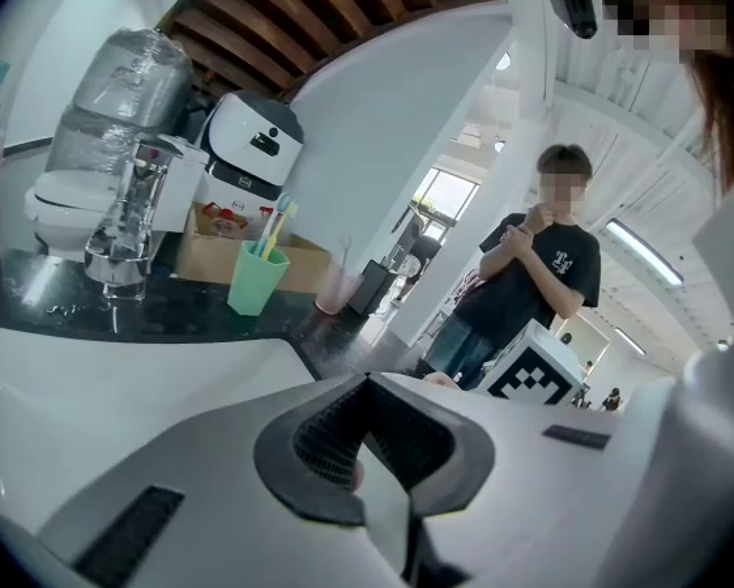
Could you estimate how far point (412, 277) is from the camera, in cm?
225.2 cm
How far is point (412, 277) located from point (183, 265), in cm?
210.1 cm
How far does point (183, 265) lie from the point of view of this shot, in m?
0.433 m
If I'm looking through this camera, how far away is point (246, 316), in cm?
25.6 cm
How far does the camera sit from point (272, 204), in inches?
41.4 in
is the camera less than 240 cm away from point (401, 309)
yes
